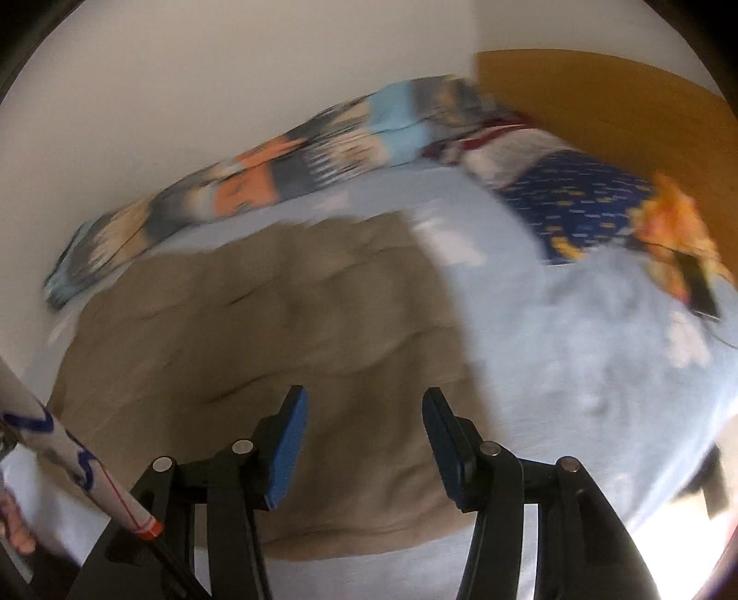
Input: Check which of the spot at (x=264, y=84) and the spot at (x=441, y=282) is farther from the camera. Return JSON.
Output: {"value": "spot at (x=264, y=84)"}
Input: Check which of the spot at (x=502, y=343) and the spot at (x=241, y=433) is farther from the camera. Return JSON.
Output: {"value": "spot at (x=502, y=343)"}
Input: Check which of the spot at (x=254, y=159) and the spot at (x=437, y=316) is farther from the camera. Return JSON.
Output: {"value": "spot at (x=254, y=159)"}
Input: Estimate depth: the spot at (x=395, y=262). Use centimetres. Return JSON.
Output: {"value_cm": 23.4}
